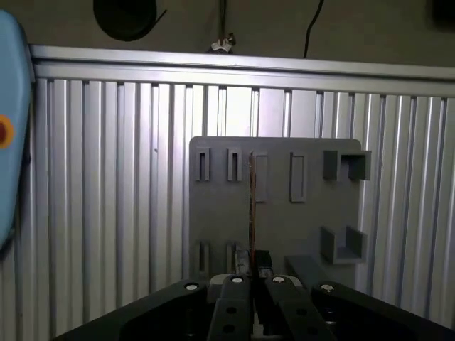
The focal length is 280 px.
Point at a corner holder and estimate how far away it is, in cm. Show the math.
Location: (346, 249)
Endpoints: (320, 245), (367, 245)
Apparent size = 367 - 320 = 47 px
Actual size ≈ 5.1 cm
Distance = focal length · actual size / apparent size = 280 · 5.1 / 47 = 30.4 cm
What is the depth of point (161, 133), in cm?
33.0
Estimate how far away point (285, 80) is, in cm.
33.4
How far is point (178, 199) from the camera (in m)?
0.336
